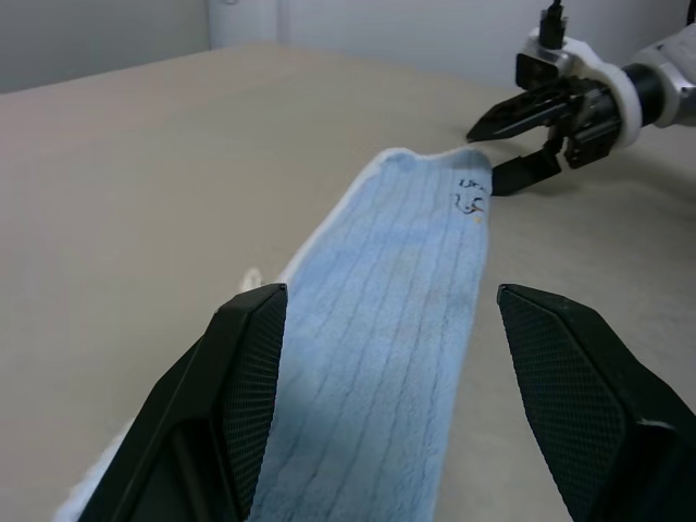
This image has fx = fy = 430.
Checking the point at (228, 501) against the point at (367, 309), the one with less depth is the point at (228, 501).
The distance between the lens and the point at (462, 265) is 10.0 inches.
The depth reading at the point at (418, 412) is 6.9 inches.
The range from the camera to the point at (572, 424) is 2.8 inches.
